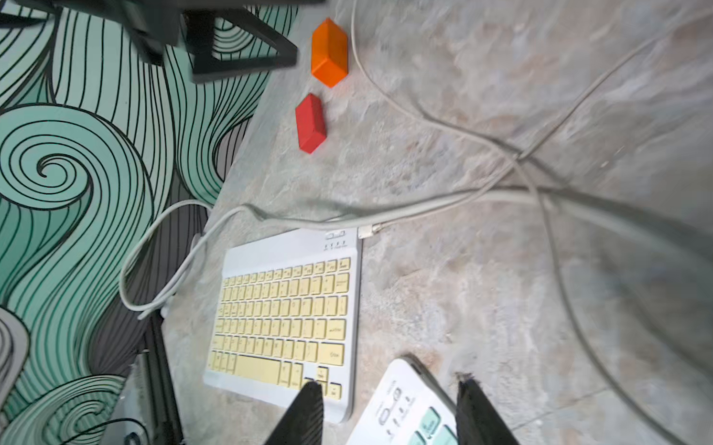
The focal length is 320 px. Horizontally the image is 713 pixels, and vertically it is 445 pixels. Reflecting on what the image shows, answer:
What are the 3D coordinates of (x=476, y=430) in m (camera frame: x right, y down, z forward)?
(0.028, 0.044, 0.072)

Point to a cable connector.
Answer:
(368,229)

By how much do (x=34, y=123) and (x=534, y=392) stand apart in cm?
59.7

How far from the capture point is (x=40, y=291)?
0.498 meters

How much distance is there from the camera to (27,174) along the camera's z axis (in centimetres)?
44.8

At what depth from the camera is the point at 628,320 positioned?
5.18 inches

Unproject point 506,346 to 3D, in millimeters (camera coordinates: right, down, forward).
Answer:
(80, 61, 165)

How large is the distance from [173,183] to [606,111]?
0.569 meters

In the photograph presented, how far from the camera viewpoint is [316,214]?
31.2 cm

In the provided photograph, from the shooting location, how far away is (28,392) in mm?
536

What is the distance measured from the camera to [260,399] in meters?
0.302

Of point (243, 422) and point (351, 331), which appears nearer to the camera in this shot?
point (351, 331)

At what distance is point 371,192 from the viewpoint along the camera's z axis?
264 mm

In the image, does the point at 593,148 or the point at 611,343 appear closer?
the point at 611,343

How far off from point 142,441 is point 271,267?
315 mm

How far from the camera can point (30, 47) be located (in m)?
0.414

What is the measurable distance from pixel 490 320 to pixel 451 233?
0.054 meters

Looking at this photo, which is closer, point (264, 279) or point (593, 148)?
point (593, 148)

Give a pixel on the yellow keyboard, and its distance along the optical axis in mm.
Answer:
(284, 313), 305 mm
